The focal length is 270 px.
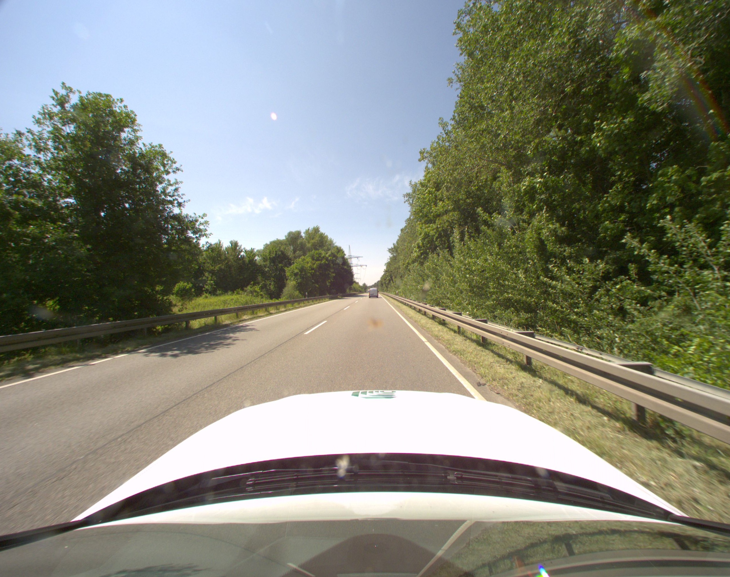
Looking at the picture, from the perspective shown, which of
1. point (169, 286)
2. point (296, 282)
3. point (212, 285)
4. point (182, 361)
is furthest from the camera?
point (212, 285)

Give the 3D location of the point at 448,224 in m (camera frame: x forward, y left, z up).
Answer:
(17.46, -4.98, 3.91)

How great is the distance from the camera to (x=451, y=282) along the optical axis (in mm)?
15625

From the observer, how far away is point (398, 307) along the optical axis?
883 inches

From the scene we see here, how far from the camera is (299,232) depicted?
6583cm

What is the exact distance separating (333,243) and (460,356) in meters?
65.2

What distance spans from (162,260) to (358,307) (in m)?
14.4

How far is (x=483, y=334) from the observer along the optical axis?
231 inches

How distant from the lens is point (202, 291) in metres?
52.5

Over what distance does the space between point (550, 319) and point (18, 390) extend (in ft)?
37.7

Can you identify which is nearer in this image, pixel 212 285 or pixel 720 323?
pixel 720 323

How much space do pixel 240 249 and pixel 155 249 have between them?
5199 centimetres

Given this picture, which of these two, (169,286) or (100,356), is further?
(169,286)

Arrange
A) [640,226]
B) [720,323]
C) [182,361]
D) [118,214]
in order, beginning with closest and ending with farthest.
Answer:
[720,323], [182,361], [640,226], [118,214]

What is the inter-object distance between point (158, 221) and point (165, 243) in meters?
1.25

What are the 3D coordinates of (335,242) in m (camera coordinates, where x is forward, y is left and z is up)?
(68.82, 8.63, 10.90)

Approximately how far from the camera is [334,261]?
2408 inches

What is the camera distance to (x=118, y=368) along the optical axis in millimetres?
5571

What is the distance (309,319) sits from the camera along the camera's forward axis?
47.3 feet

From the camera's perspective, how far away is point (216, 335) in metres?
9.60

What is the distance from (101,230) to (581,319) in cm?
1437

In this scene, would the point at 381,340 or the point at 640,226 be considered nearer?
the point at 381,340

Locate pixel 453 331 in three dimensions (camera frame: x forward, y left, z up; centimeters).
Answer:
(886, -270, -142)
